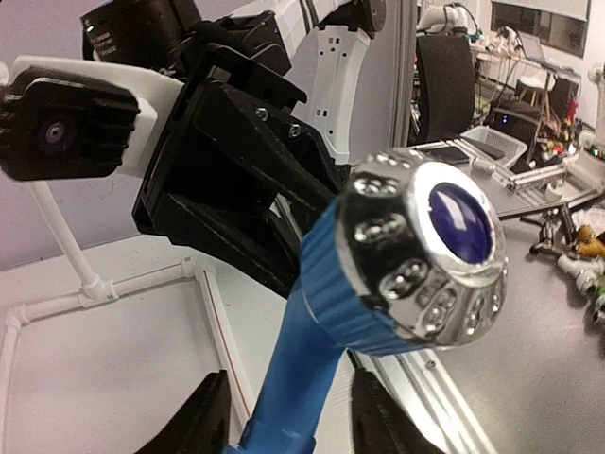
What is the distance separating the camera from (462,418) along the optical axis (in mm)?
292

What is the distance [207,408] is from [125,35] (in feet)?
0.616

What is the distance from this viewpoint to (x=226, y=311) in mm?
450

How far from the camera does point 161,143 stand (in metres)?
0.138

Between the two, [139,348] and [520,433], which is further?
[139,348]

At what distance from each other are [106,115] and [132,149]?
2.6cm

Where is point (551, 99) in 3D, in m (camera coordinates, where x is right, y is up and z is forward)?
(2.693, 1.268, 2.460)

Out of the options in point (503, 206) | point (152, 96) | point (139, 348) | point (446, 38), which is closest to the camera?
point (152, 96)

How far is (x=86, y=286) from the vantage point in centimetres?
42.7

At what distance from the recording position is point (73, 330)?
16.34 inches

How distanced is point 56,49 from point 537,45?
8.975ft

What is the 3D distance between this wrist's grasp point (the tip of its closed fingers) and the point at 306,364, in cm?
1.9

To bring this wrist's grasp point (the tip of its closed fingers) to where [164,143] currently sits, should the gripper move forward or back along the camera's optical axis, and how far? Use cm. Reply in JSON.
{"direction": "forward", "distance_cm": 4.3}

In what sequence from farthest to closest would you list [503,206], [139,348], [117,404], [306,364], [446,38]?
[446,38], [503,206], [139,348], [117,404], [306,364]

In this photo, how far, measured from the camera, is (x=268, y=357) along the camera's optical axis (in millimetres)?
386

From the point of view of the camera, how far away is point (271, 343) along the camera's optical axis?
0.402m

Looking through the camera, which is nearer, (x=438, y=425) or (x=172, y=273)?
(x=438, y=425)

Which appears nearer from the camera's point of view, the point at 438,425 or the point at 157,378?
the point at 438,425

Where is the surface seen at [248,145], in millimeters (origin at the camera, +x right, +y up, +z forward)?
(-17, 28, 114)

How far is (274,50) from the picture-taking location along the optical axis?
0.736 ft

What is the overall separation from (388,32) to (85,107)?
0.622 metres

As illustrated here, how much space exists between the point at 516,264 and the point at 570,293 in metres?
0.118

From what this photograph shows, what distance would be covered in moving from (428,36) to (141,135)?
1.263 meters

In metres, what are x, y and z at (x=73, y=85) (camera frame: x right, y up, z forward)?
(-0.073, 0.045, 0.083)

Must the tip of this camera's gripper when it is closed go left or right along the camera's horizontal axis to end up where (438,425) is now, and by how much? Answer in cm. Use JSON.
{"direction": "right", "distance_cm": 16.4}

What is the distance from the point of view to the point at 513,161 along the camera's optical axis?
1074 mm

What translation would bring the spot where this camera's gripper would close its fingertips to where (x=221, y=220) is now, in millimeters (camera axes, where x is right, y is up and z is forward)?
(-32, 52, 46)
